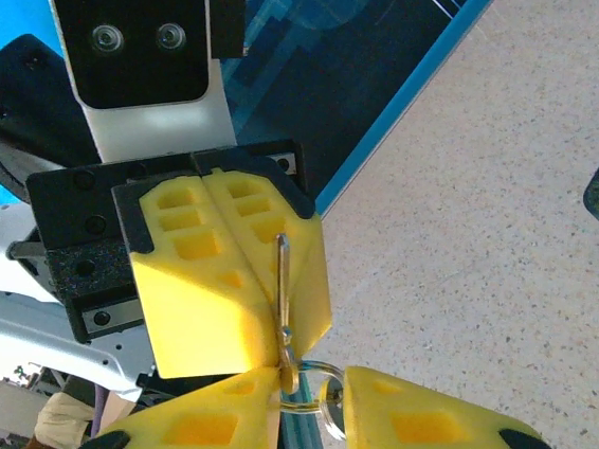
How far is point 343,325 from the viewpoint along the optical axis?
454 millimetres

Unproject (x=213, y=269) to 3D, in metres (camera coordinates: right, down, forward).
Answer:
(-0.020, 0.010, 0.095)

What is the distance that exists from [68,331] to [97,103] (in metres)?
0.336

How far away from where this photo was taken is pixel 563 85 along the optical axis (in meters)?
0.366

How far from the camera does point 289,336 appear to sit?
0.288 feet

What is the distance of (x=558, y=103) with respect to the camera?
35.9 centimetres

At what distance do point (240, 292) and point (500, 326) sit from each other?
0.263 metres

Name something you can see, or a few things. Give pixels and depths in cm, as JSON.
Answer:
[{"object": "padlock", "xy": [289, 375], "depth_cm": 8.9}]

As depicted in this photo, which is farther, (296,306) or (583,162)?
(583,162)

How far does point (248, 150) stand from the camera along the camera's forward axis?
0.540 ft

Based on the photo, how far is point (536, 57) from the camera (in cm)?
42.0

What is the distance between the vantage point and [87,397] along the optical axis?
3.141 m

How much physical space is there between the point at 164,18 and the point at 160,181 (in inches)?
1.91

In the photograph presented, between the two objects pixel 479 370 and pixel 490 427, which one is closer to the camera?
pixel 490 427

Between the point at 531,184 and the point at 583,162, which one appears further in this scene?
the point at 531,184

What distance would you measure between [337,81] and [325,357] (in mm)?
442

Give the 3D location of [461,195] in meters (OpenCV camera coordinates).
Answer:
(0.159, -0.028, 0.403)

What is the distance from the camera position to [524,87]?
0.409 m
